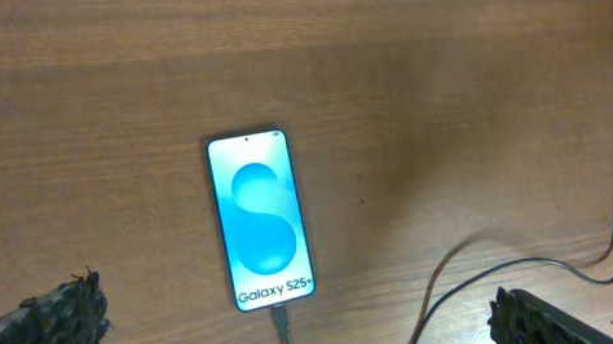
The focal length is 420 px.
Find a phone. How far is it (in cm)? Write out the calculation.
Position in the image: (250, 163)
Endpoints: (244, 134), (277, 303)
Size in pixels = √((277 − 244)² + (303 − 134)²) = 172 px
True size ≈ 15.7 cm
Distance from the camera = focal length × true size / size in pixels = 420 × 15.7 / 172 = 38.3 cm
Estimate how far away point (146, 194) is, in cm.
37.1
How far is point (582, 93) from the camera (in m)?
0.500
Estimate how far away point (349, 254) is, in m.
0.412
